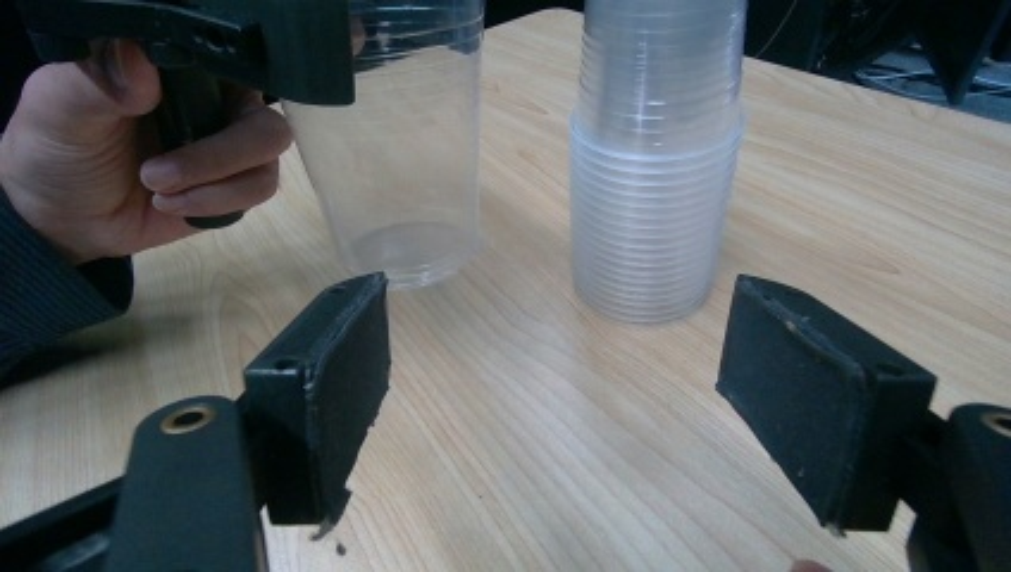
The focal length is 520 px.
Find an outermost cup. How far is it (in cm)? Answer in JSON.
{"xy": [387, 148], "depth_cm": 15.4}
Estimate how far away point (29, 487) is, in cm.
22.5
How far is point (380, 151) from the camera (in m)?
0.154
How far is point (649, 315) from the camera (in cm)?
24.6
